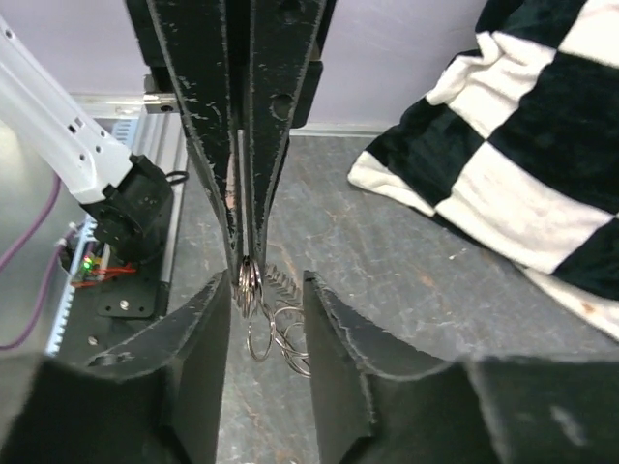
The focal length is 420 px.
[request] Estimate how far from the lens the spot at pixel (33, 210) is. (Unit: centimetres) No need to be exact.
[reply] I'd say 55 cm.
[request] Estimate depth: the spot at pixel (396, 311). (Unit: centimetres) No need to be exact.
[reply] Close to 53 cm.
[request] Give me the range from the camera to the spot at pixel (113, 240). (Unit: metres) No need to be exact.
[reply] Depth: 0.44 m.
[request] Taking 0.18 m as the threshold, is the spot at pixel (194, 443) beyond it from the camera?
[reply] no
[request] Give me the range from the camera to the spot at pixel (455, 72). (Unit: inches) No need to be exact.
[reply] Depth: 22 in.
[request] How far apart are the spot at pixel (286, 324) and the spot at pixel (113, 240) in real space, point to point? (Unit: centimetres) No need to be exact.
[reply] I'd say 22 cm.
